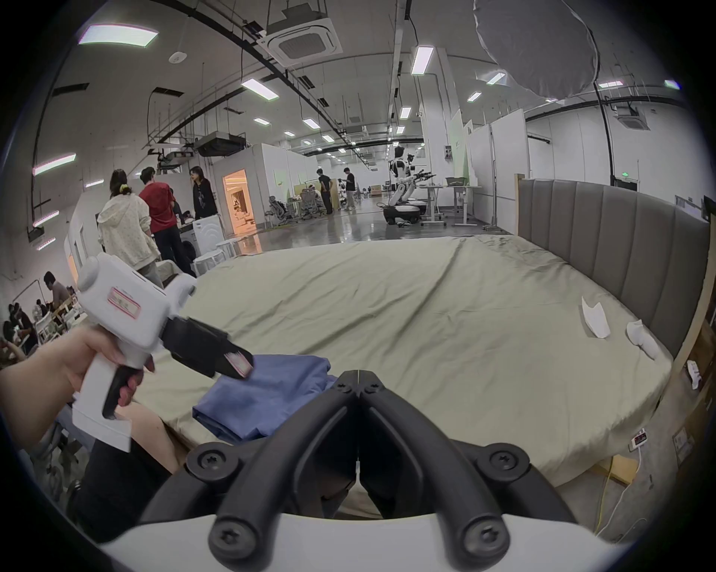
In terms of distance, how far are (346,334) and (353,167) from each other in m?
7.947

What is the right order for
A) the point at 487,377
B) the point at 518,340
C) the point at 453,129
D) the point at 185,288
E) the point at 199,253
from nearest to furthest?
the point at 185,288
the point at 487,377
the point at 518,340
the point at 199,253
the point at 453,129

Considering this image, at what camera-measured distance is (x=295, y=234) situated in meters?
4.829

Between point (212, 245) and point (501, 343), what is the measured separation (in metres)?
3.222

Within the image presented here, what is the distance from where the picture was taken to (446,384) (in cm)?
29.6

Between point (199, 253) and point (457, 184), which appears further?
point (457, 184)

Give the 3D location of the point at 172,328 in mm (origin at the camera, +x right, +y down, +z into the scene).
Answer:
(-198, 45, 167)

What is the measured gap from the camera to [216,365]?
0.199m

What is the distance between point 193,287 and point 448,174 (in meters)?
6.430

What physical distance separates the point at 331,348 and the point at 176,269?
2027mm

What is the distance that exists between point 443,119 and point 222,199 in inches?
313.18

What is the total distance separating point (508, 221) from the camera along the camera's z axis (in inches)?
99.71

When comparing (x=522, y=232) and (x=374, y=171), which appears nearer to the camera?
(x=522, y=232)

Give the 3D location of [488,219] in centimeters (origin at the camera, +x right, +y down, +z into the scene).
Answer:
(232.8, -119.0, 321.7)

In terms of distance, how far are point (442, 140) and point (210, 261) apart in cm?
618.6

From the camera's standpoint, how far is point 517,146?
5.884ft

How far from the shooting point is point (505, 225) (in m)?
2.664

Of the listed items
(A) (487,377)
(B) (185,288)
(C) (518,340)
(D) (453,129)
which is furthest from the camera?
(D) (453,129)

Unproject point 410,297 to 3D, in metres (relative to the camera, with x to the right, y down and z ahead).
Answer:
(0.142, 0.030, 0.558)

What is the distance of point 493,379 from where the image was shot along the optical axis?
280 millimetres

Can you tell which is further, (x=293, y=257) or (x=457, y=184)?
(x=457, y=184)

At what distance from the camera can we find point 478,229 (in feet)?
10.444

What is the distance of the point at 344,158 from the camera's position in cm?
693.5
